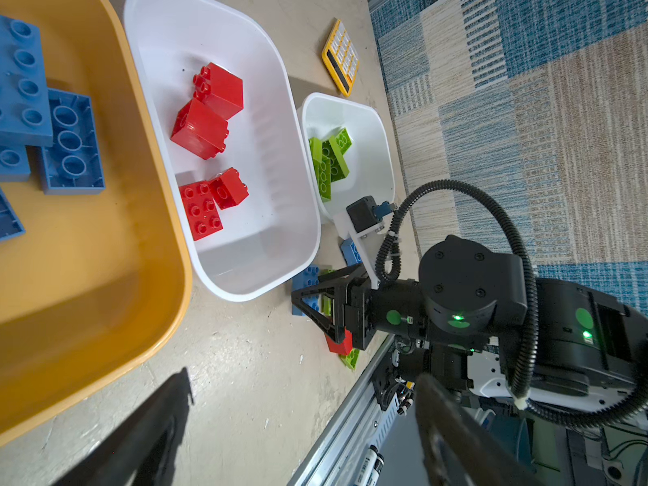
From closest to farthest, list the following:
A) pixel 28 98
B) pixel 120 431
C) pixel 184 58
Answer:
pixel 120 431 → pixel 28 98 → pixel 184 58

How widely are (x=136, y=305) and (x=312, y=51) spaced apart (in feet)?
1.479

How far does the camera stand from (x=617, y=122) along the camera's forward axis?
0.553 m

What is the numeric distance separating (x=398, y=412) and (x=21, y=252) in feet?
2.064

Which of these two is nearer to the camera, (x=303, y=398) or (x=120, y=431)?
(x=120, y=431)

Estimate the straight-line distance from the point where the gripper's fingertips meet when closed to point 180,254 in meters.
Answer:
0.137

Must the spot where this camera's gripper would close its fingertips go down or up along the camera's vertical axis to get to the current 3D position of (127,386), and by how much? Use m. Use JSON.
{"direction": "down", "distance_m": 0.060}

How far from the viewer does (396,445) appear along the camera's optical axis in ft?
1.824

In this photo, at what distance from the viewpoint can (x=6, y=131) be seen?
134mm

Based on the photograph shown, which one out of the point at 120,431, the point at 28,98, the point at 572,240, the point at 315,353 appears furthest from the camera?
the point at 572,240

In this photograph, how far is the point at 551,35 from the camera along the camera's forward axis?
565mm

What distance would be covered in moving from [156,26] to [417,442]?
2.630ft

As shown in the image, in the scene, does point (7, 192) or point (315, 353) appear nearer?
point (7, 192)

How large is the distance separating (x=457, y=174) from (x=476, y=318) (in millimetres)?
605

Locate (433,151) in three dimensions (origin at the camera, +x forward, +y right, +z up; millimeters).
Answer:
(738, 285, 227)

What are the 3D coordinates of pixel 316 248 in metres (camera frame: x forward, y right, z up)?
(0.310, -0.011, -0.005)

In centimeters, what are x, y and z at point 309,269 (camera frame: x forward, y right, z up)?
(37.8, -2.2, -3.4)

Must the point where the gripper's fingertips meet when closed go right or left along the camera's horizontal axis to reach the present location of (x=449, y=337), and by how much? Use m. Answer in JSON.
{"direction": "right", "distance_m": 0.122}

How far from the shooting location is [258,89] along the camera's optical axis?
1.013 ft

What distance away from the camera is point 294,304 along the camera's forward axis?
337 millimetres

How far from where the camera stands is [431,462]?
0.087 metres

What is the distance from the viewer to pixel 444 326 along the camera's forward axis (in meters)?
0.224

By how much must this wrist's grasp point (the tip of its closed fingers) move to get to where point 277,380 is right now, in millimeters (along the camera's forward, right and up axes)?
(237, -50, -108)

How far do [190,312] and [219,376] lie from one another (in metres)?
0.070

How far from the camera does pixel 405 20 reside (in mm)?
688

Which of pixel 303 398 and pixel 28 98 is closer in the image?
pixel 28 98

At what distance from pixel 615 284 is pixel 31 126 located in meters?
0.919
